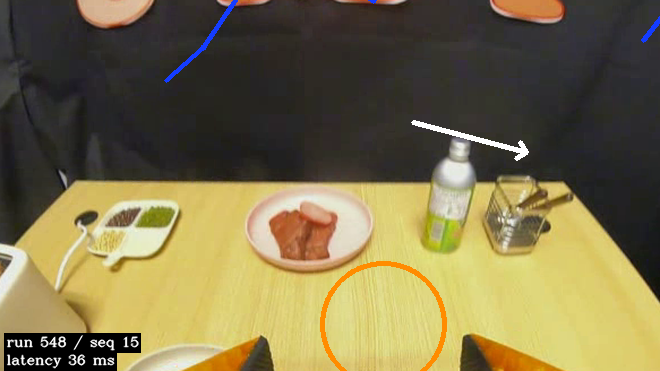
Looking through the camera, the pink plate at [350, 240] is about 594 mm away.
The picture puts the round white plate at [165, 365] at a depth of 355 mm.
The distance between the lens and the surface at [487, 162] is 777 mm.
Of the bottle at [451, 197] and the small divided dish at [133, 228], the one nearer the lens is the bottle.
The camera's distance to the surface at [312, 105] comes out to 779 mm.
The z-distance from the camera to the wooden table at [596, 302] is 418 mm.
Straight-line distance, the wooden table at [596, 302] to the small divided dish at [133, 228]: 780 mm.
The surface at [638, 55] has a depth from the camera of 541 mm.
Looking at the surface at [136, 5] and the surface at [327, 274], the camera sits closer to the surface at [327, 274].
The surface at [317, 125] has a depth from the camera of 803 mm.
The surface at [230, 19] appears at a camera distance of 698 mm.
